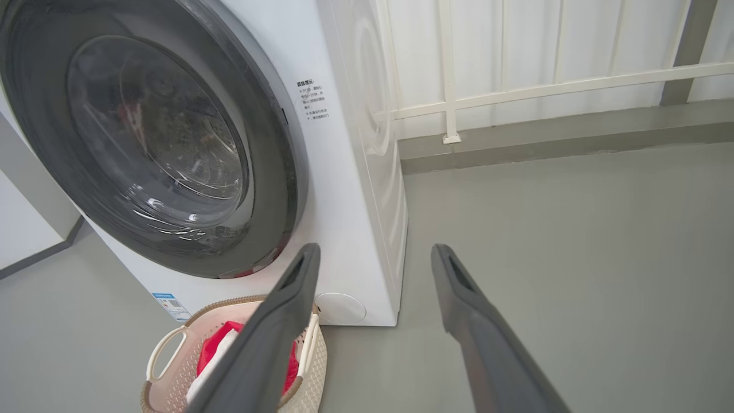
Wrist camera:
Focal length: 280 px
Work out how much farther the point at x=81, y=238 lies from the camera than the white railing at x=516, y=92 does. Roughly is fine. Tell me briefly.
The point at x=81, y=238 is 13 inches farther back.
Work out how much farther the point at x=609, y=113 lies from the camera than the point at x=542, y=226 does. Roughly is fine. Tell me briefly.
The point at x=609, y=113 is 13 inches farther back.
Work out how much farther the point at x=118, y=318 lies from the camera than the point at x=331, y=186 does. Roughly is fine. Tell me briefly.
The point at x=118, y=318 is 16 inches farther back.
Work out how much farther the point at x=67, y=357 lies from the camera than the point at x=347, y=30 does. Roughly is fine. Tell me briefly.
The point at x=67, y=357 is 13 inches farther back.
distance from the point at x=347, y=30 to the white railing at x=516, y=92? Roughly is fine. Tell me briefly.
Around 37 inches, point to point.
